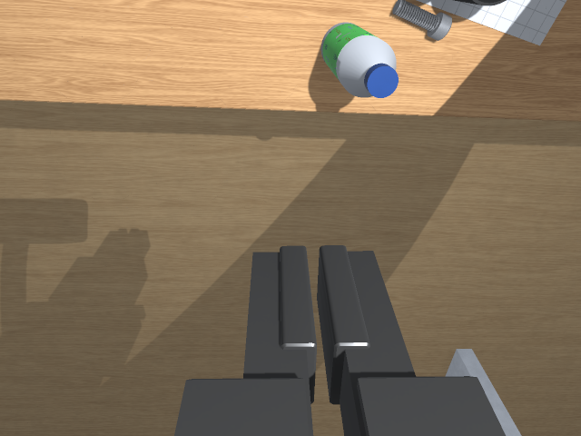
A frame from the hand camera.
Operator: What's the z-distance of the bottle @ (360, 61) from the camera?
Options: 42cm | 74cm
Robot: 42cm
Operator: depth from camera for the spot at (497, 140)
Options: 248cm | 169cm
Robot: 169cm
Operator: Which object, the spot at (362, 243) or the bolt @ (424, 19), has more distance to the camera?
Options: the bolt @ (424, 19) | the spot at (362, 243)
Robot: the spot at (362, 243)
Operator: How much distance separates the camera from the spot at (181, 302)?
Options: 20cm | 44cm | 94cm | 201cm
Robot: 201cm
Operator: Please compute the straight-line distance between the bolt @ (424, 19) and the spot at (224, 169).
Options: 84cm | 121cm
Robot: 121cm
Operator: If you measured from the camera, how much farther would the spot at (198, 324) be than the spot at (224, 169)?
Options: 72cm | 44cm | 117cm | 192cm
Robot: 44cm
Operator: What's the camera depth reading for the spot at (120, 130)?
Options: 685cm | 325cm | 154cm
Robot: 154cm
